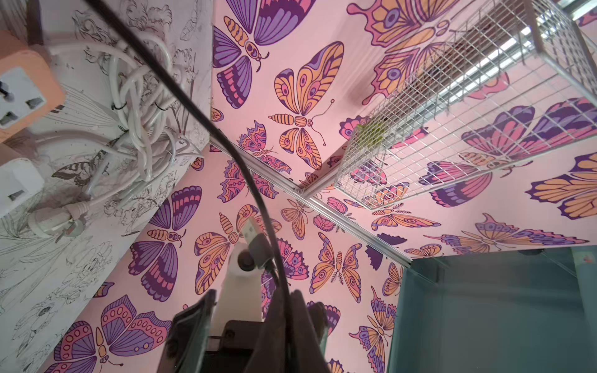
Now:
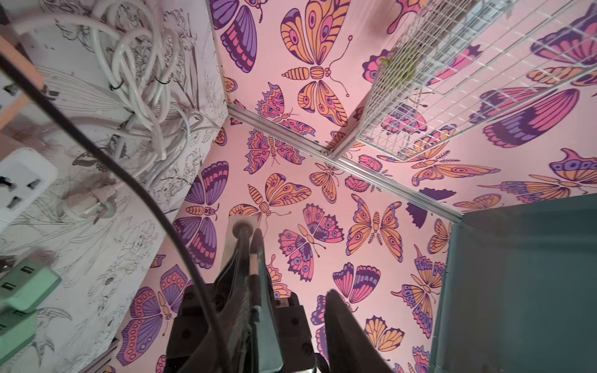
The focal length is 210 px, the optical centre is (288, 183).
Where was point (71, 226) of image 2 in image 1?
[26, 242]
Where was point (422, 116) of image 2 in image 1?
[383, 172]
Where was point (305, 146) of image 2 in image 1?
[280, 181]
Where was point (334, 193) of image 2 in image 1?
[302, 230]
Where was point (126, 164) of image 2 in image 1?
[103, 181]
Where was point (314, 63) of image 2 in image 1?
[299, 114]
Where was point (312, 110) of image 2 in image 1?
[292, 151]
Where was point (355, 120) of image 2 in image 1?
[328, 166]
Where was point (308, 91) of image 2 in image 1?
[291, 134]
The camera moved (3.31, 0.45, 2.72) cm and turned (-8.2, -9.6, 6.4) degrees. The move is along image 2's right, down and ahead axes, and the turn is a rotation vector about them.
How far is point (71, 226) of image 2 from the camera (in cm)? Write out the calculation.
Same point in image 1: (26, 242)
Lens distortion: small
Without the rotation = (26, 242) rotated by (8.2, 9.6, -6.4) degrees = (112, 225)
Parallax in x = 112 - 71 = 41 px
Pixels from centre = 112 - 288 = -176 px
Depth = (focal length · move right - pixels from centre · move ahead) / parallax = (210 · 3.31 - (-176) · 2.72) / 41 = (695.1 - (-478.72)) / 41 = 1173.82 / 41 = 28.6 cm
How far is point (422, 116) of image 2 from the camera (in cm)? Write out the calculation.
Same point in image 1: (383, 172)
Lens distortion: small
Without the rotation = (383, 172) rotated by (8.2, 9.6, -6.4) degrees = (428, 125)
Parallax in y = 125 - 116 = 9 px, too small to triangulate
Depth ≈ 46.8 cm
